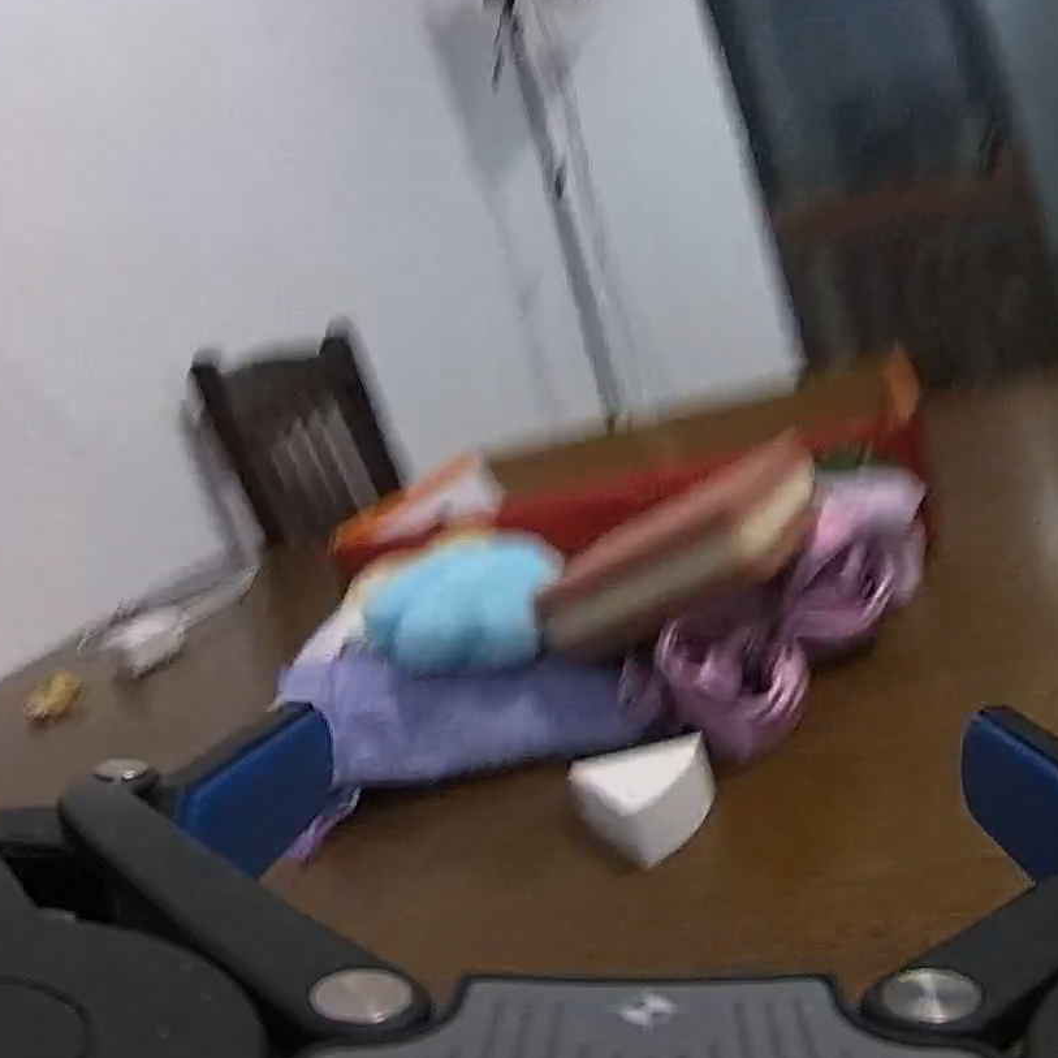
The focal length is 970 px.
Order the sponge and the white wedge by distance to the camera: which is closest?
the white wedge
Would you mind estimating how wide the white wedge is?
1.7 inches
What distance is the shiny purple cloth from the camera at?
13.2 inches
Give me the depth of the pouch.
14.0 inches
